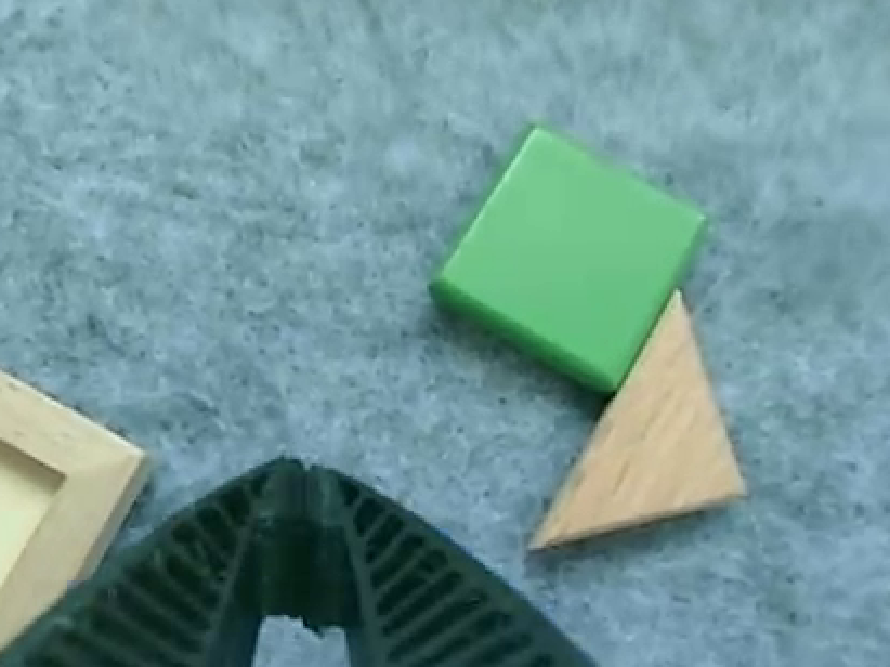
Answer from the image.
### For a two-finger grasp, how wide is the green square?
(1) 17 millimeters
(2) 34 millimeters
(3) 4 millimeters
(4) 8 millimeters
2

### For this image, determine the depth of the green square.
(1) 164 millimeters
(2) 268 millimeters
1

### Say the depth of the wood-coloured triangle.
(1) 156 millimeters
(2) 73 millimeters
1

